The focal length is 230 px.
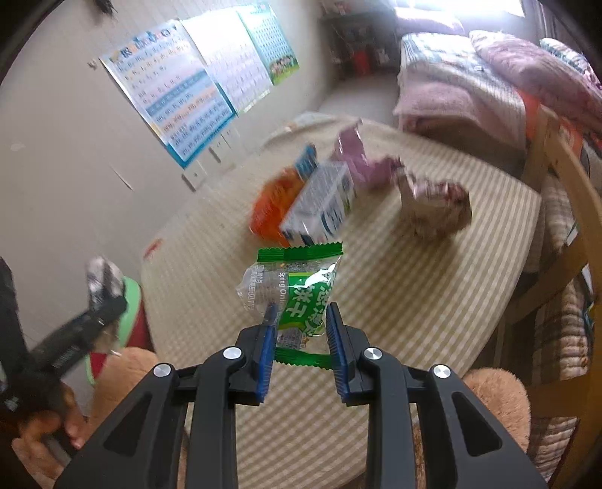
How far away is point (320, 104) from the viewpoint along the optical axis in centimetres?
155.0

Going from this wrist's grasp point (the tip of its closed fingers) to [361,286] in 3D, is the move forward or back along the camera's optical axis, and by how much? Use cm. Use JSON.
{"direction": "forward", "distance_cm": 9.8}

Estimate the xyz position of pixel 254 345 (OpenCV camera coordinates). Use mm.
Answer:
(-18, 36, 84)

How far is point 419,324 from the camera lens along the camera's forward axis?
0.606 feet

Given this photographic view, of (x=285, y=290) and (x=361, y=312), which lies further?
(x=361, y=312)

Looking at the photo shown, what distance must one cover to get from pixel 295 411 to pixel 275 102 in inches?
54.43

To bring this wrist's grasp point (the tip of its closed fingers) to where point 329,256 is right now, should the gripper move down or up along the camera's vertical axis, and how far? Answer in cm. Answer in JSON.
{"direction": "up", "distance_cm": 3.5}

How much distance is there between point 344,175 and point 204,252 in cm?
23.7

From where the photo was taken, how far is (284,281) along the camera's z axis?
0.366ft

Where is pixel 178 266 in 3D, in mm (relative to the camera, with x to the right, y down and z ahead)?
(-207, 21, 350)

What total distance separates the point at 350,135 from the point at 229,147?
2.582 feet

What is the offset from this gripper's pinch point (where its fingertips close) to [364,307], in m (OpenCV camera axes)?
(0.060, 0.015, 0.085)

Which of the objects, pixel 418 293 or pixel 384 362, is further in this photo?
pixel 418 293

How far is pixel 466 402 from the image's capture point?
46mm

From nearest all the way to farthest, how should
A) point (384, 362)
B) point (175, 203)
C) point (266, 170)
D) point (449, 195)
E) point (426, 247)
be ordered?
point (384, 362), point (449, 195), point (426, 247), point (266, 170), point (175, 203)

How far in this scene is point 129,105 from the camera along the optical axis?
472 mm

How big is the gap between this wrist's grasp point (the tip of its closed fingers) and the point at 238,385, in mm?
68

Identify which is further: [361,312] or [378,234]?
[378,234]

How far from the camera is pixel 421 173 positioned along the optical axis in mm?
278

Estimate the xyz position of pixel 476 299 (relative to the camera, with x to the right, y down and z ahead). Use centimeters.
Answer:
(16.7, 4.4, 17.1)

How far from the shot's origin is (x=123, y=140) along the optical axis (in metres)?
0.499

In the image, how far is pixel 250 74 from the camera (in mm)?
895

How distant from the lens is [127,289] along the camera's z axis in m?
0.321

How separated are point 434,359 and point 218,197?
0.425m

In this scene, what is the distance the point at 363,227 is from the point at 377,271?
0.202 feet

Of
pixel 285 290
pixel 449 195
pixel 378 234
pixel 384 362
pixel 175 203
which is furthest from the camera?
pixel 175 203

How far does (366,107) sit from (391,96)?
0.891ft
